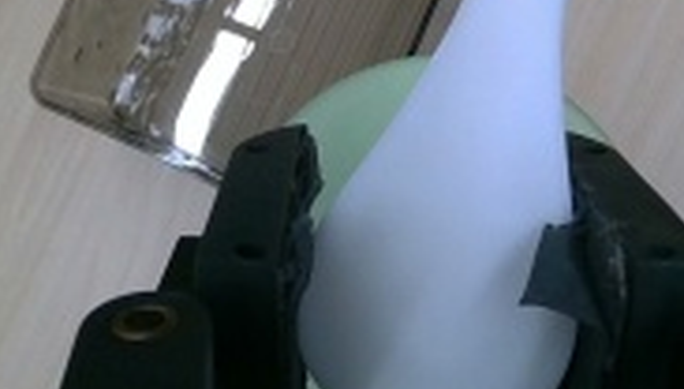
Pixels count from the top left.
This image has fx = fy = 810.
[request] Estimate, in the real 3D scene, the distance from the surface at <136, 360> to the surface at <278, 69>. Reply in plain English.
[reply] The surface at <278, 69> lies at a distance from the surface at <136, 360> of about 36.2 centimeters.
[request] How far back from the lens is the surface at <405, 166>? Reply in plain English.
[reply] Along the camera's viewing axis, the surface at <405, 166> is 9.8 centimeters out.
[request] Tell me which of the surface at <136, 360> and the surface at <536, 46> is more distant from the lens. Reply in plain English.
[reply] Of the surface at <136, 360> and the surface at <536, 46>, the more distant from the viewpoint is the surface at <536, 46>.
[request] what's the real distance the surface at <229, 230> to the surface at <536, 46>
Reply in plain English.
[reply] The 3D distance between the surface at <229, 230> and the surface at <536, 46> comes to 4.2 centimeters.
